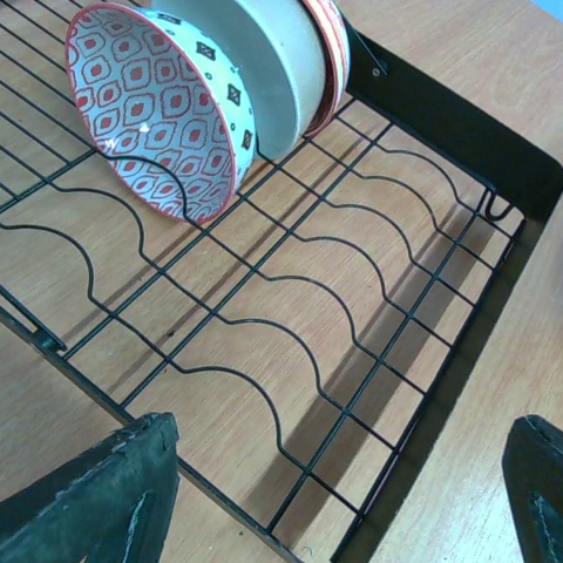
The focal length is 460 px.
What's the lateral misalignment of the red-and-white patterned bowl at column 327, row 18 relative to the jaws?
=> 1 cm left
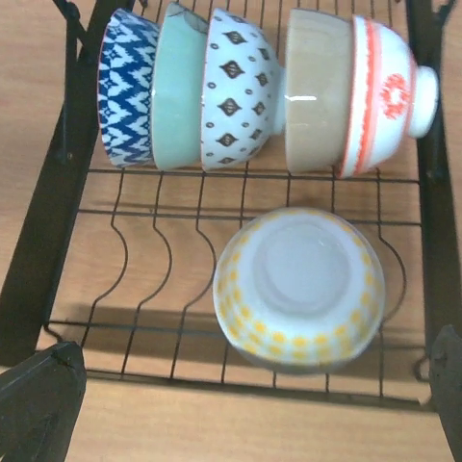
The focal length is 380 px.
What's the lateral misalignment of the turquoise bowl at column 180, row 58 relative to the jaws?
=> 5 cm left
